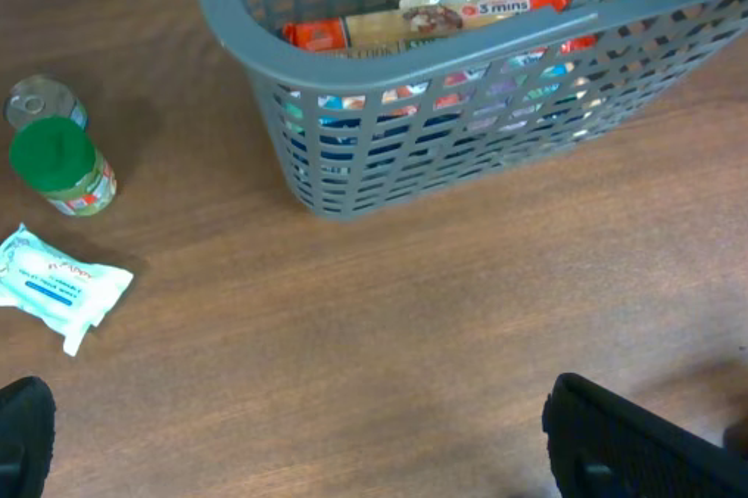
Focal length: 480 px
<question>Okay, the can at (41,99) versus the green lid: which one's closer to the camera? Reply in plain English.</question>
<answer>Of the can at (41,99) and the green lid, the lower depth value goes to the green lid.</answer>
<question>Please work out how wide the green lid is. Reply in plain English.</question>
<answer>Edge to edge, the green lid spans 65 millimetres.</answer>
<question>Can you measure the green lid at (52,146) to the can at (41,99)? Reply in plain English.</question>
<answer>The green lid at (52,146) and the can at (41,99) are 114 millimetres apart.</answer>
